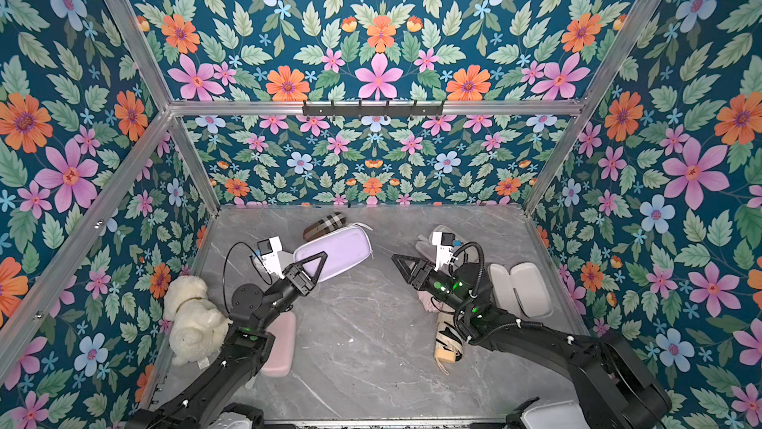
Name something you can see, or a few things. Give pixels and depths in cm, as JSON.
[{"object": "metal hook rail", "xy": [331, 111], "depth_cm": 93.6}]
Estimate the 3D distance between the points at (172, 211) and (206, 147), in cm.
23.2
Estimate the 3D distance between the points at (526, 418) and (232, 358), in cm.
56.3
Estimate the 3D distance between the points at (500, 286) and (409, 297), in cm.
28.4
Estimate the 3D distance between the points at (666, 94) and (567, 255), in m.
0.505
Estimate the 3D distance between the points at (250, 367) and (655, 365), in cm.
89.9
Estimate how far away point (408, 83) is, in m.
0.907
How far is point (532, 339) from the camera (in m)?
0.550
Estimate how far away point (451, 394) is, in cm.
82.1
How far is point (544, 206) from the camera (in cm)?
119.1
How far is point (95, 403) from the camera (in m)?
0.722
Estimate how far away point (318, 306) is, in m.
0.981
